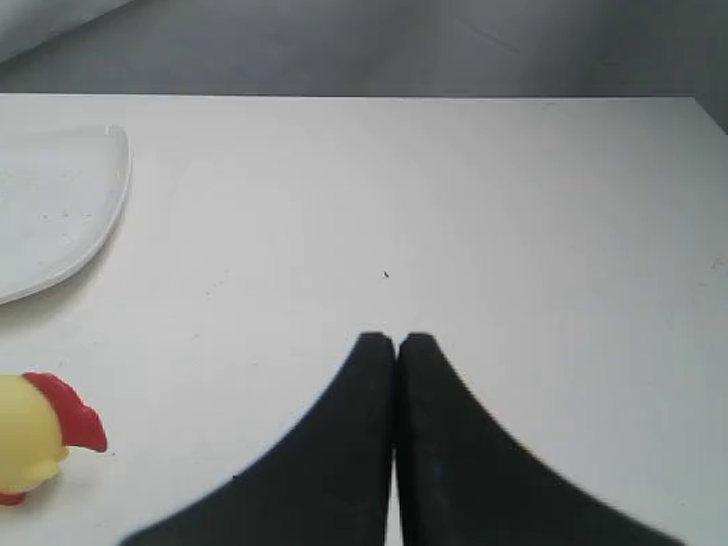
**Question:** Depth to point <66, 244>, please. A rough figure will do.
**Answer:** 45 centimetres.

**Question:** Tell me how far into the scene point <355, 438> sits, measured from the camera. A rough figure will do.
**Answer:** 8 centimetres.

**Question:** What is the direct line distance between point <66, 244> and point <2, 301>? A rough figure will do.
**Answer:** 7 centimetres.

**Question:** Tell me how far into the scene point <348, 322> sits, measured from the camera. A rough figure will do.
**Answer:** 40 centimetres.

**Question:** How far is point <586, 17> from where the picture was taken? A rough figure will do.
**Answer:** 80 centimetres.

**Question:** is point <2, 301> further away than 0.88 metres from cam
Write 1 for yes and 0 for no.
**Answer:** 0

